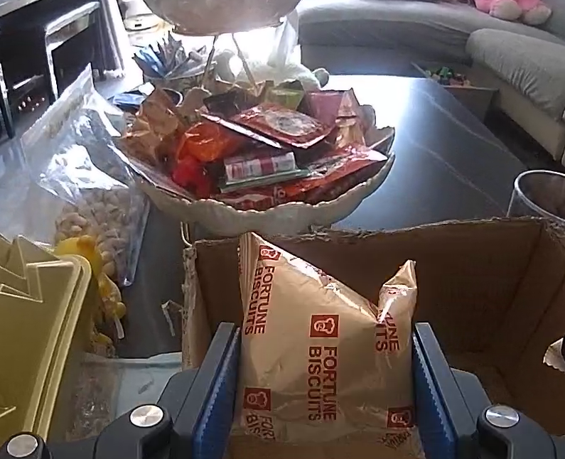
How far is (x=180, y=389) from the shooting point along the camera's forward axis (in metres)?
0.090

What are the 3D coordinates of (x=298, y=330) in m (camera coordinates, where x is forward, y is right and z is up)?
(0.105, 0.004, -0.025)

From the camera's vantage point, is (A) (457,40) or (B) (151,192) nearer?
(B) (151,192)

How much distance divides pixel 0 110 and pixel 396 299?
2.184 m

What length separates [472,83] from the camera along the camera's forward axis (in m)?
1.650

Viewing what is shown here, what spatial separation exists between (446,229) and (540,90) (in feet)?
4.099

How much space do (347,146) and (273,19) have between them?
15.9 cm

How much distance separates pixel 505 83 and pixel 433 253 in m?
1.456

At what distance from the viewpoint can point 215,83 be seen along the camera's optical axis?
52.4cm

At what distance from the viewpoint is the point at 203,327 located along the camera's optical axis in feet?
0.769

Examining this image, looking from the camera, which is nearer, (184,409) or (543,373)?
(184,409)

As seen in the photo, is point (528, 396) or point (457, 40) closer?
point (528, 396)

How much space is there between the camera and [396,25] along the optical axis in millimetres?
1592

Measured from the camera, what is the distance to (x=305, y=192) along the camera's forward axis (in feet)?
1.254

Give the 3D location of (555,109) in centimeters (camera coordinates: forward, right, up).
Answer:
(110.7, 82.4, 37.0)

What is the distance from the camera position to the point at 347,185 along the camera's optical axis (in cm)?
39.2

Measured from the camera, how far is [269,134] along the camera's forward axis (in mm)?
441

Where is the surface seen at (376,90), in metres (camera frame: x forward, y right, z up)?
(0.865, 0.192, 0.290)

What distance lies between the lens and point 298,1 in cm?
42.4

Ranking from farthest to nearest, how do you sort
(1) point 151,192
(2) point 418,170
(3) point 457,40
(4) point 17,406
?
(3) point 457,40 → (2) point 418,170 → (1) point 151,192 → (4) point 17,406

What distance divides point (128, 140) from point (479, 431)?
1.343ft

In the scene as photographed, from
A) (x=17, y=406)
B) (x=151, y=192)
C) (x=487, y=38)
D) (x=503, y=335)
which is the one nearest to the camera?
(x=17, y=406)

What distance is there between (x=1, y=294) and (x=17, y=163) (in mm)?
1641
